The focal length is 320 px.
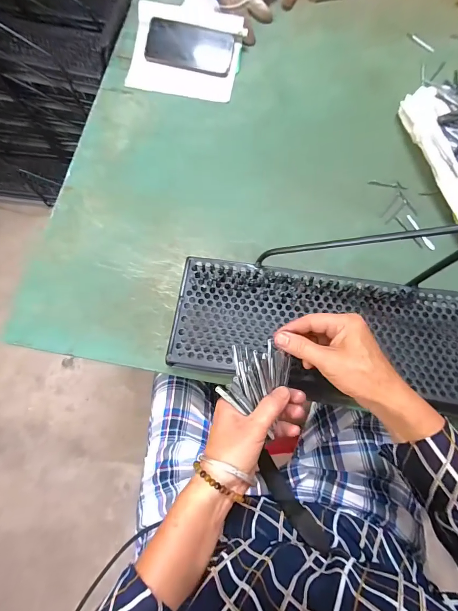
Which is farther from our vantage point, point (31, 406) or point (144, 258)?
point (31, 406)

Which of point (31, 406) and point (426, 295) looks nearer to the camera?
point (426, 295)

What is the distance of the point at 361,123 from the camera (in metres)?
0.587

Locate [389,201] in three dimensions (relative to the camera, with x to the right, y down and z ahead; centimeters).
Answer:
(27.0, -17.5, 54.1)

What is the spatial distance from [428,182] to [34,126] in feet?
3.991

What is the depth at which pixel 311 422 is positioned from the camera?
1.781ft

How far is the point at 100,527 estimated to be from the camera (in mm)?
949

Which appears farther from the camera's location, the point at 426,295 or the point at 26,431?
the point at 26,431

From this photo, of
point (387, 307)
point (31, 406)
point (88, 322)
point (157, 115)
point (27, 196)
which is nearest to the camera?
point (387, 307)

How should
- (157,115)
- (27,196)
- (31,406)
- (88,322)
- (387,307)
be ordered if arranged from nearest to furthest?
(387,307) < (88,322) < (157,115) < (31,406) < (27,196)

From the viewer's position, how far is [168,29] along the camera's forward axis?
61.1cm

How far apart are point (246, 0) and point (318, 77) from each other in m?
0.235

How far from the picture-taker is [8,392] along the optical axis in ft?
3.397

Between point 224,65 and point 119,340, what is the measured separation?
0.549 metres

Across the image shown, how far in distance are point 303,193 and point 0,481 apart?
48.17 inches

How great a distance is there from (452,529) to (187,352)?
308 millimetres

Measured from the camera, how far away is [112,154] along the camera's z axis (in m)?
0.553

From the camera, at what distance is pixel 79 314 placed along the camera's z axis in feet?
1.563

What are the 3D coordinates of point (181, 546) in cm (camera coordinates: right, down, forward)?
(-4.1, 20.7, 27.5)

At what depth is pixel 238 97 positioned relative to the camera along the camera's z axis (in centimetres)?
60.4

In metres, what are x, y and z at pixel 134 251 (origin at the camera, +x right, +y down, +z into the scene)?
(-0.148, -0.084, 0.504)

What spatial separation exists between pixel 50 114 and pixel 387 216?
108.2 centimetres

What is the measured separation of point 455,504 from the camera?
0.920 ft
